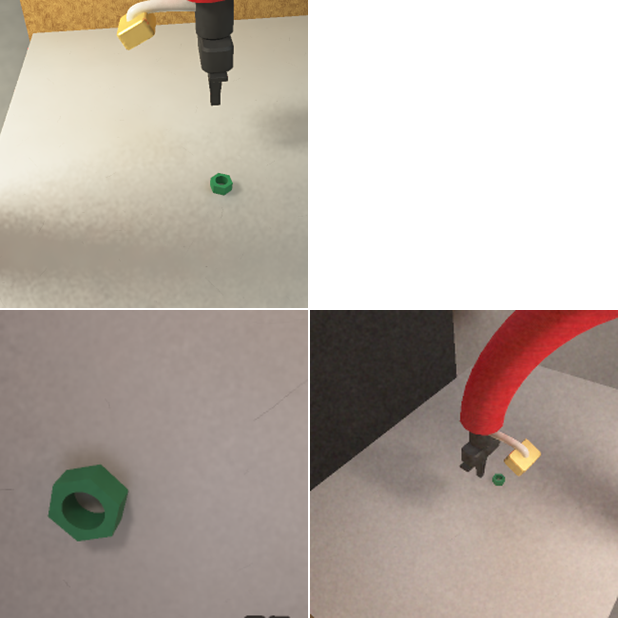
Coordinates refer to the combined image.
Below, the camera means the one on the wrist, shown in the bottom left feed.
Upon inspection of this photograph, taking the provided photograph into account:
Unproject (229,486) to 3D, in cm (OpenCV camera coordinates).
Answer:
(3.0, 0.9, 20.0)

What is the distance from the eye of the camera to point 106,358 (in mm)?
191

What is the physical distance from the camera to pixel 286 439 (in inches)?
7.36

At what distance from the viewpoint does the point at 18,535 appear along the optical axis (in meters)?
0.23

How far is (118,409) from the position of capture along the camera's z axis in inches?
7.79

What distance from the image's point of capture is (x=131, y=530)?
0.22 metres

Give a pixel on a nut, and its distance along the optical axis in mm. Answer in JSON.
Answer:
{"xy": [80, 516], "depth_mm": 214}

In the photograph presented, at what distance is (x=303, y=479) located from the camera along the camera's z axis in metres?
0.19

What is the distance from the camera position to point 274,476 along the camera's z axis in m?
0.19

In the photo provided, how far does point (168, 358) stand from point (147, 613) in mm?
119

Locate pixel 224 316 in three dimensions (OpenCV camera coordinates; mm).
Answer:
(24, -49, 175)

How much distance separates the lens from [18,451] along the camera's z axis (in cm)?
21.5
